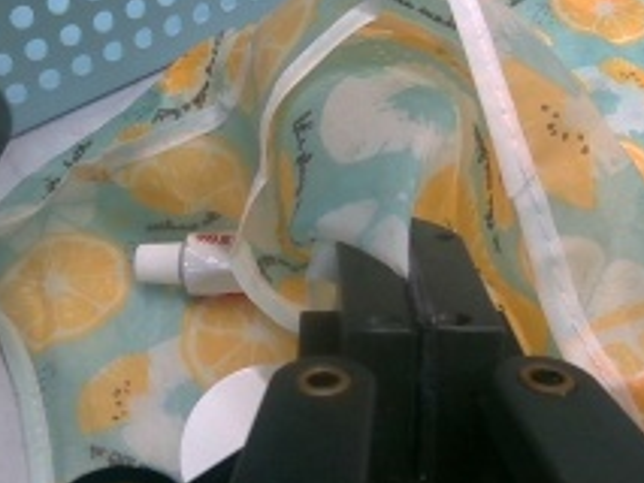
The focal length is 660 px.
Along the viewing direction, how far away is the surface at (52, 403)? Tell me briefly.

Looks like 21.1 centimetres.

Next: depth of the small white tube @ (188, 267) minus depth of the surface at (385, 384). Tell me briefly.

Estimated 13.9 centimetres.

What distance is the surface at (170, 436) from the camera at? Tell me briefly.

Looks like 20.5 centimetres.

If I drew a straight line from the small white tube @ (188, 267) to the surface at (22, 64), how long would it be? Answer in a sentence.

They're about 11.7 centimetres apart.

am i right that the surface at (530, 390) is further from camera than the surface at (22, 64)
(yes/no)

no

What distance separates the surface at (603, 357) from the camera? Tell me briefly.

Depth: 11.3 centimetres.

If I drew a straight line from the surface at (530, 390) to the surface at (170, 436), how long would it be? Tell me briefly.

Around 15.7 centimetres.

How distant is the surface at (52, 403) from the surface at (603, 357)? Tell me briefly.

Around 16.9 centimetres, point to point.

